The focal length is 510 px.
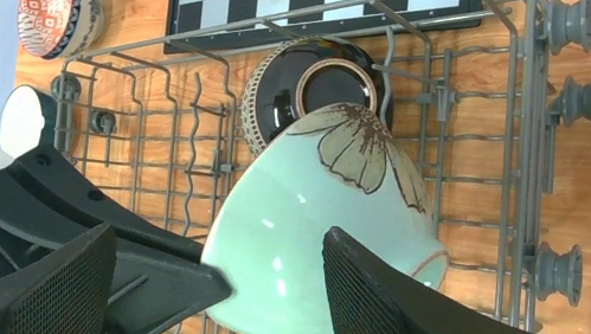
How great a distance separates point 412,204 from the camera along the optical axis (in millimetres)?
205

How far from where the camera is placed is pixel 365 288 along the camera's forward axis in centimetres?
10.3

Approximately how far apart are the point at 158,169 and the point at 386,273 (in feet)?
1.55

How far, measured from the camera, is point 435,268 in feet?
0.69

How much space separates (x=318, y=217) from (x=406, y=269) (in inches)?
1.59

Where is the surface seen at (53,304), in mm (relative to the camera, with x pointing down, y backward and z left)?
(27, -95, 47)

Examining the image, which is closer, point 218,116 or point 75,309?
point 75,309

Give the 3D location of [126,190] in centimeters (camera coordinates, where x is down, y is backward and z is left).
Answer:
(2.7, -57.8, 19.8)

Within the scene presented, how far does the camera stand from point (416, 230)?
20.2cm

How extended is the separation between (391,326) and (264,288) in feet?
0.36

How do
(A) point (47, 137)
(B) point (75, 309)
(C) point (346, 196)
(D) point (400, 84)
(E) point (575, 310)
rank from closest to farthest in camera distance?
(B) point (75, 309), (C) point (346, 196), (E) point (575, 310), (D) point (400, 84), (A) point (47, 137)

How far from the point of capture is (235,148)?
48.7 cm

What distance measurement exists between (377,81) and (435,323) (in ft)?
0.89

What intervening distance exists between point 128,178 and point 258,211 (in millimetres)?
432

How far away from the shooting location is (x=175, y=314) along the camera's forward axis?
0.681ft

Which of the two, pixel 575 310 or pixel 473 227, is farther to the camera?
pixel 473 227

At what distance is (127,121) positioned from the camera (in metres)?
0.58

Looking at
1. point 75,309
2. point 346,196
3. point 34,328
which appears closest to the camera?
point 34,328

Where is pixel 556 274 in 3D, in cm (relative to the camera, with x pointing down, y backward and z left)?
(5.0, -25.2, -12.1)

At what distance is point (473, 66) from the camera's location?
1.208 feet

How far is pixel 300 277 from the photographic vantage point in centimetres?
18.7

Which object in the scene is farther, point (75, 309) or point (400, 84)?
point (400, 84)

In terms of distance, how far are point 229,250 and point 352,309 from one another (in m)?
0.09
